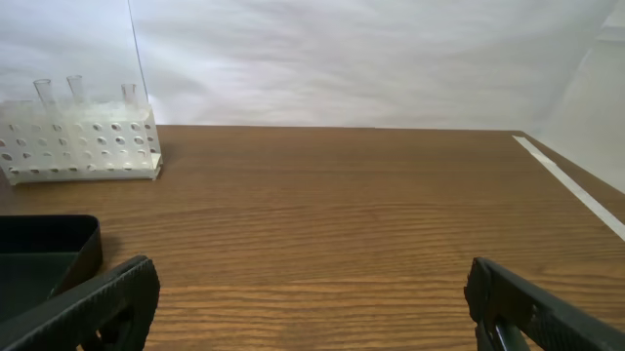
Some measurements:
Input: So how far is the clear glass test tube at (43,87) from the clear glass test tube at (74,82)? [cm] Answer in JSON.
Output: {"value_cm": 5.0}
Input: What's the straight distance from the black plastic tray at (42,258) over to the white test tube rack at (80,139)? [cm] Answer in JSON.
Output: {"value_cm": 16.1}
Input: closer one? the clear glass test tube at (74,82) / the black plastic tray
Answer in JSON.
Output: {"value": "black plastic tray"}
